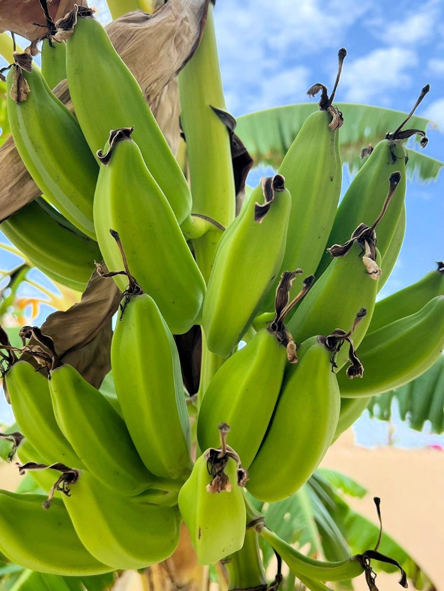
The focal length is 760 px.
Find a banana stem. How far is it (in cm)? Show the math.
Position in the image: (206, 144)
Opposite edges: (206, 281), (209, 4)
Size in pixels = sqrt((209 - 206)^2 + (281 - 4)^2) = 277 px
True size ≈ 20.7 cm
Distance from the camera = focal length * true size / size in pixels = 760 * 20.7 / 277 = 56.8 cm
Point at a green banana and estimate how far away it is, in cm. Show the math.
Position in the image: (312, 186)
Opposite edges: (293, 294), (339, 49)
Size in pixels = sqrt((339 - 293)^2 + (294 - 49)^2) = 249 px
True size ≈ 16.1 cm
Distance from the camera = focal length * true size / size in pixels = 760 * 16.1 / 249 = 49.1 cm
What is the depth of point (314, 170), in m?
0.487
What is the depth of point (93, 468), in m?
0.443
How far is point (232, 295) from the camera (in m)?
0.446
